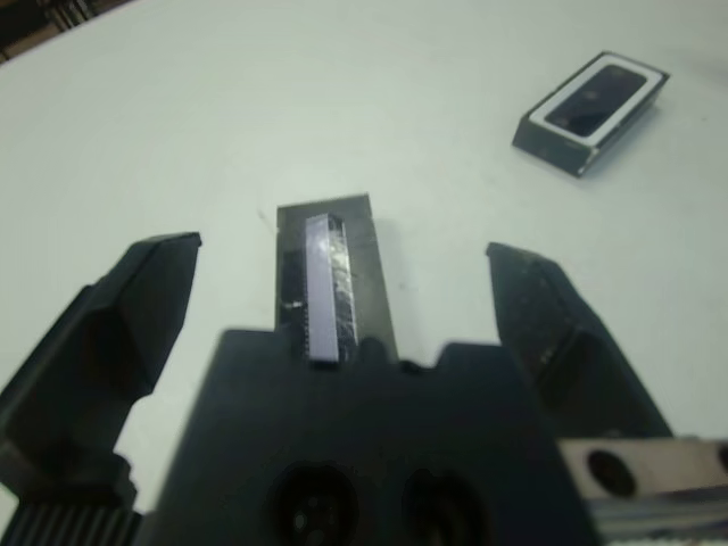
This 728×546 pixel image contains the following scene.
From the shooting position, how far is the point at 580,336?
0.222 ft

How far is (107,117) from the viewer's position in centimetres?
30.8

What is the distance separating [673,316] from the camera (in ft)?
0.51

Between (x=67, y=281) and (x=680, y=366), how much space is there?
1.114 ft

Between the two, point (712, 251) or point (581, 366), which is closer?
point (581, 366)

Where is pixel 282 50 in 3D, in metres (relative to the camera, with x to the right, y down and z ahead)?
(-0.060, -0.217, 0.325)

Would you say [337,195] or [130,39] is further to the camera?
[130,39]

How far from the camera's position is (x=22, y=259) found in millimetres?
232

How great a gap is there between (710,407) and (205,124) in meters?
0.36

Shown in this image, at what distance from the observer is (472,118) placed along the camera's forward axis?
247 millimetres

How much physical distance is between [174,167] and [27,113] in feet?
0.72

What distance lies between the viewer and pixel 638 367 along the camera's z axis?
147 millimetres

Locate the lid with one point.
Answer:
[330, 286]

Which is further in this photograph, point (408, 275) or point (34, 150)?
point (34, 150)

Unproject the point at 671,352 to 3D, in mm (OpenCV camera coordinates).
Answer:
(148, 35, 148)

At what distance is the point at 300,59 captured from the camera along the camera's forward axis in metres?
0.31

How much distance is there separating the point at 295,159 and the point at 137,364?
0.20m

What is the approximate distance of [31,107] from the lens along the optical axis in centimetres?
33.8
